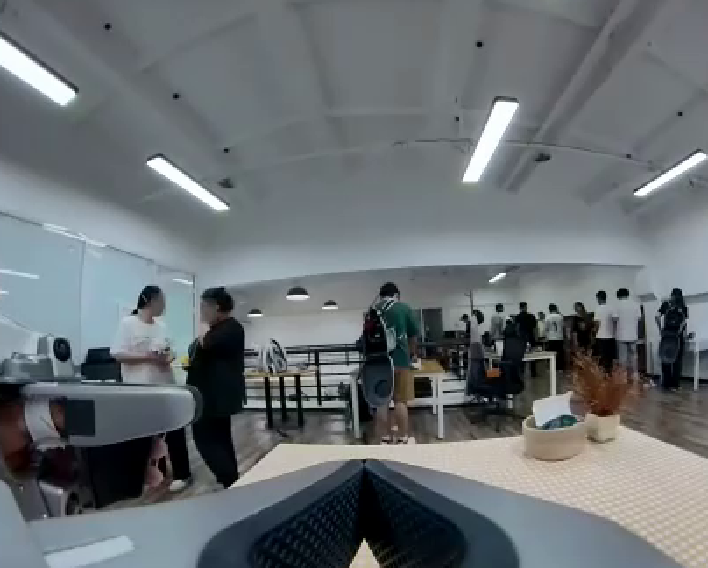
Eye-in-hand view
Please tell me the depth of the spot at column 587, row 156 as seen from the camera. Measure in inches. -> 113.3 inches
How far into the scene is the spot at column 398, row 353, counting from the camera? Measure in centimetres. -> 231.5 centimetres
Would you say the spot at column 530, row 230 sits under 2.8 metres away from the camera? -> no
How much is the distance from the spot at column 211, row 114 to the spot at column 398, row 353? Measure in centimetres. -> 337.1 centimetres
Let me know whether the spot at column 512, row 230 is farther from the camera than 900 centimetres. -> no
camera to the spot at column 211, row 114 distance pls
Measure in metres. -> 2.721 metres
